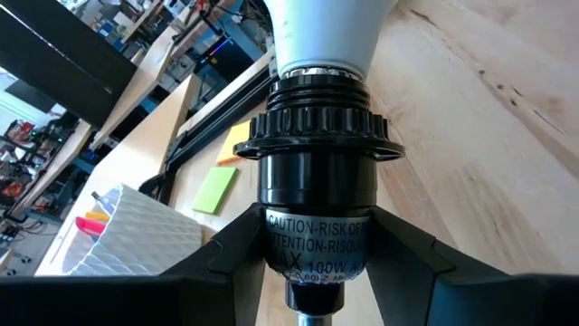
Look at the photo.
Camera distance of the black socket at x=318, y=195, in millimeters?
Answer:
The camera is 82 mm from the black socket at x=318, y=195.
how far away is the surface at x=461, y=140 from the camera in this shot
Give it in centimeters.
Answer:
The surface at x=461, y=140 sits about 24.0 cm away.
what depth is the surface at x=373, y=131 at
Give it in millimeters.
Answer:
87 mm, roughly.
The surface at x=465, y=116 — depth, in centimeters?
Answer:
That's 25.0 cm.
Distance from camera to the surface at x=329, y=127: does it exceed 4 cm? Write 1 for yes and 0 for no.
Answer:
1
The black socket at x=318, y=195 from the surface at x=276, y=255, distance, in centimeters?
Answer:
Close to 2.3 cm.
